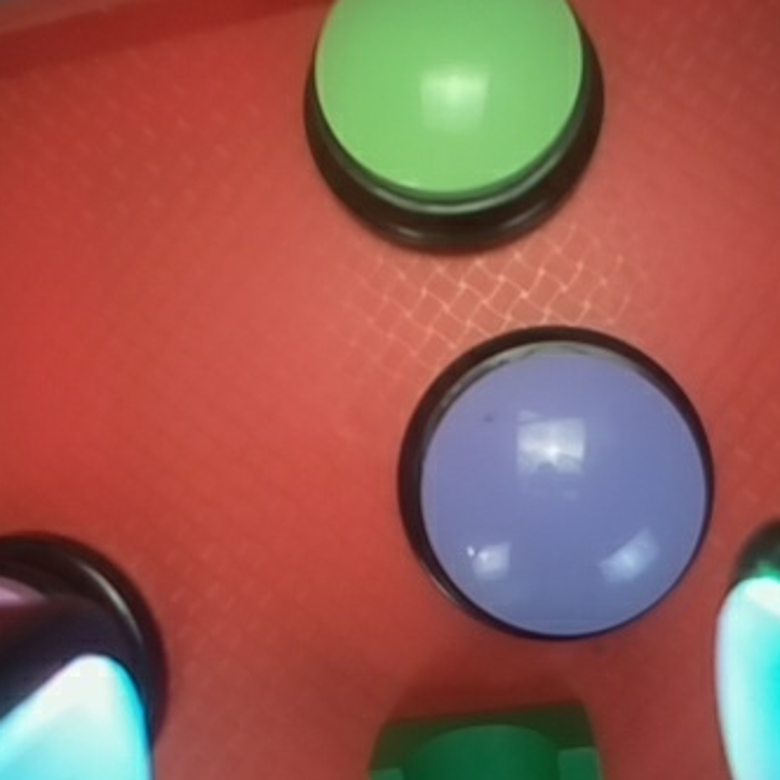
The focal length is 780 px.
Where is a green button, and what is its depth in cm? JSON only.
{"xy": [452, 50], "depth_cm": 20.0}
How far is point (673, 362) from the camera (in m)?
0.225
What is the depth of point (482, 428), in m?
0.195
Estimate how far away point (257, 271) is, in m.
0.238
